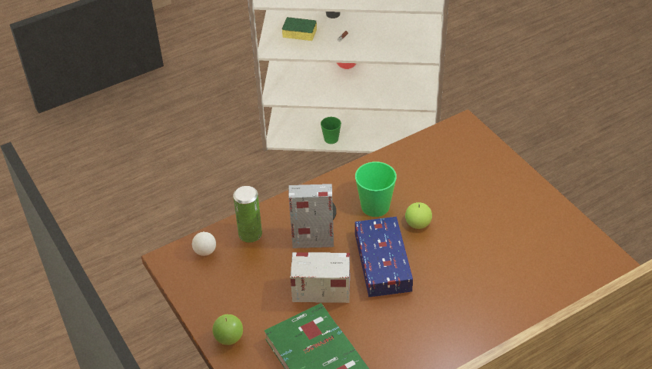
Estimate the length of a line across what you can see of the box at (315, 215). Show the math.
Real size ≈ 9.0 cm
Opposite edges: (290, 216), (332, 215)
Apparent size = √((332 − 290)² + (216 − 215)²) = 42 px
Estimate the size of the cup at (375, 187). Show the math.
Real size ≈ 12.3 cm
Opposite edges: (375, 161), (375, 216)
Apparent size = 216 − 161 = 55 px
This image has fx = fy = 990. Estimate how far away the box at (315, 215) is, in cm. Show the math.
Depth = focal length × real size ÷ apparent size = 990 × 9.0 ÷ 42 = 212.1 cm
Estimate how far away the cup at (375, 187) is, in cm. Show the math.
Depth = focal length × real size ÷ apparent size = 990 × 12.3 ÷ 55 = 221.4 cm
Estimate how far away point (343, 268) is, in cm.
202.8
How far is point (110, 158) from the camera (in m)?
3.619
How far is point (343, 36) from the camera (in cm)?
338.0
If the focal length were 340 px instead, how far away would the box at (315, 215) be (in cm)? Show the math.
Depth = focal length × real size ÷ apparent size = 340 × 9.0 ÷ 42 = 72.9 cm
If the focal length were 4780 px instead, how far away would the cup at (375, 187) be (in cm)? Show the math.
Depth = focal length × real size ÷ apparent size = 4780 × 12.3 ÷ 55 = 1069.0 cm
